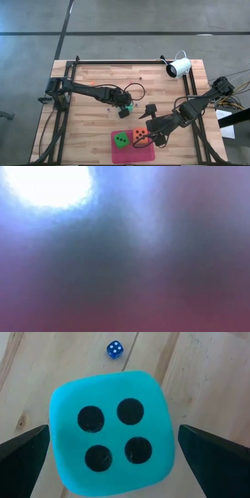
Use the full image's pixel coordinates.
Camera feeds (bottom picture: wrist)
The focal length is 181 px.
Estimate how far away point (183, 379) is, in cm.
19.7
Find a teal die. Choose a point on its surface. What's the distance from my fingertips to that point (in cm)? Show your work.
Where the fingertips would meet: at (115, 431), depth ≈ 11.0 cm
Teal die: at (110, 431), depth ≈ 11.3 cm
Ahead = object depth − fingertip depth = 11.3 − 11.0 = 0.3 cm
Right of the fingertips ≈ -0.3 cm
Down from the fingertips ≈ 0.1 cm
Total distance = √(ahead² + right² + down²) = √(0.3² + (-0.3)² + 0.1²) = 0.4 cm
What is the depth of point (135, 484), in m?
0.111
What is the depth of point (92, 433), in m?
0.112
